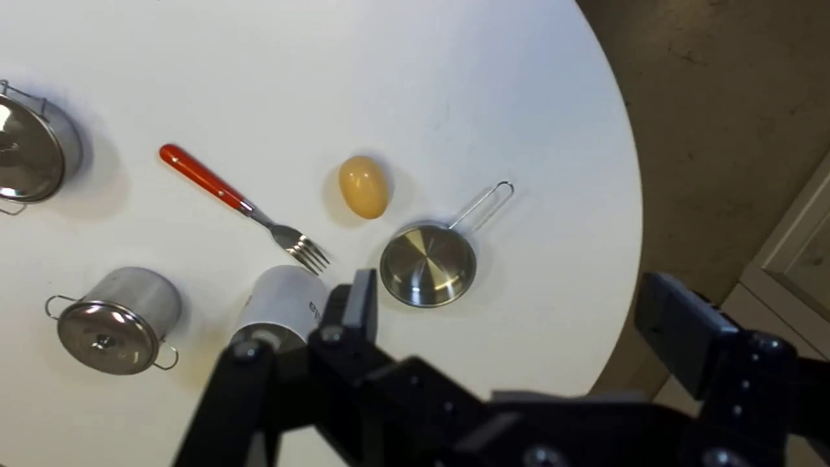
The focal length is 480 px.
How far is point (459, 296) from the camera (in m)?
0.495
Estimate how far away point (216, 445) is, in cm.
8.1
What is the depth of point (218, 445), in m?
0.081
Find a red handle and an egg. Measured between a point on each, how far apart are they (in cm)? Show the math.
Red handle: at (177, 157), depth ≈ 44.5 cm
Egg: at (364, 187), depth ≈ 43.3 cm
Offset across the image ≈ 17.8 cm
Depth offset = 44.5 - 43.3 = 1.2 cm
Distance = √(offset across the image² + depth offset²) = √(17.8² + 1.2²) = 17.8 cm
